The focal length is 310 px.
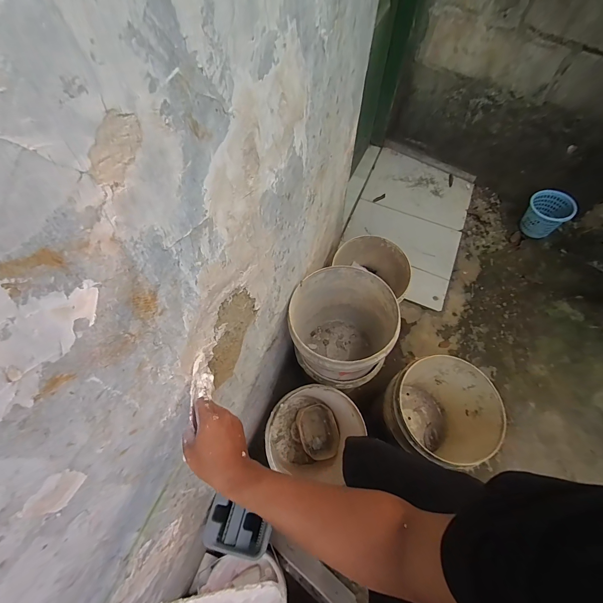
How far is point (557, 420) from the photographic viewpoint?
140.2cm

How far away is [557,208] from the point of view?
5.679 feet

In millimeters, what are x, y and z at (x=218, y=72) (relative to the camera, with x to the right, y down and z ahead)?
(-76, -210, 279)

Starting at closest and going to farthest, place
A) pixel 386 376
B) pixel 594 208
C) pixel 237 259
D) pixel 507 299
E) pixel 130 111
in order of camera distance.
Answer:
pixel 130 111, pixel 237 259, pixel 386 376, pixel 507 299, pixel 594 208

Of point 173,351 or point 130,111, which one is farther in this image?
point 173,351

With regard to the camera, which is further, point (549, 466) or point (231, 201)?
point (549, 466)

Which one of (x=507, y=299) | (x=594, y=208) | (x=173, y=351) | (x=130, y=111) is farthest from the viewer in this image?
(x=594, y=208)

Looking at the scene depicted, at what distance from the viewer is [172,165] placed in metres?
0.27

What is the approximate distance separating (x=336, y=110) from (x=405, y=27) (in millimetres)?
1334

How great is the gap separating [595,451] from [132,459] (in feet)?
6.11

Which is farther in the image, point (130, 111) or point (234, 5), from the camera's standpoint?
point (234, 5)

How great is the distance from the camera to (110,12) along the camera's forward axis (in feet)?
0.58

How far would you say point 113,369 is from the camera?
0.29 meters

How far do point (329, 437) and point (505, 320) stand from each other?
1105 mm

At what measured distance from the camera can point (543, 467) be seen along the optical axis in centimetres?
132.8

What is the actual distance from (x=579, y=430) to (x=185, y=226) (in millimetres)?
1892

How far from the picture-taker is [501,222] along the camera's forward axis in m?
1.90

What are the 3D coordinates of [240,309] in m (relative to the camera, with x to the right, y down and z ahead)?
(-0.114, 0.015, 0.567)

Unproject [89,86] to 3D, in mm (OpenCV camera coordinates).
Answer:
(-126, -127, 181)

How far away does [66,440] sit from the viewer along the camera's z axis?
10.48 inches

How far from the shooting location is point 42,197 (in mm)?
178

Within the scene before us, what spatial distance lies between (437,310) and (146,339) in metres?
1.54

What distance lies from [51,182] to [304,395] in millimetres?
1262
